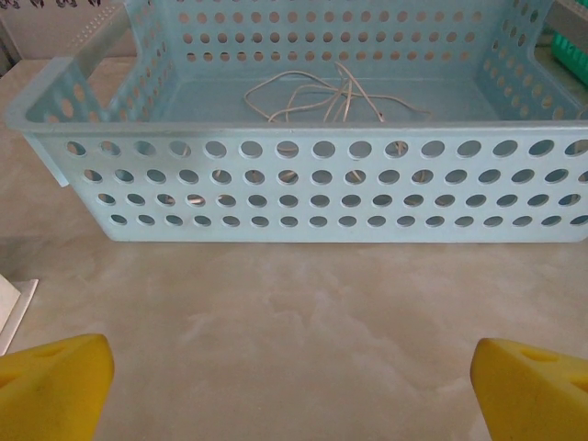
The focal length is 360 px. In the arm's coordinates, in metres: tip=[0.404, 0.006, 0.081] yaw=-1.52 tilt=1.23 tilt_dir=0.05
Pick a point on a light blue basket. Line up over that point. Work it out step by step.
Light blue basket: pixel (275, 197)
Where the gripper would land: (287, 429)
Offset right in the image ~ -0.007 m
Offset up in the image ~ 0.086 m
Image right, in the arm's axes = (cos(yaw), sin(yaw)) = (cos(-1.52), sin(-1.52)) = (0.051, -0.999)
Image up, in the arm's axes = (-sin(yaw), cos(yaw)) = (0.999, 0.051)
Move = offset right * image right + offset up * image up = -0.007 * (0.051, -0.999) + 0.086 * (0.999, 0.051) = (0.086, 0.011) m
New position = tip + move = (0.404, 0.006) + (0.086, 0.011) = (0.490, 0.017) m
Length of the move = sqrt(0.086**2 + 0.011**2) = 0.087 m
Already lined up (within 0.02 m)? 0.087 >= 0.02, so no
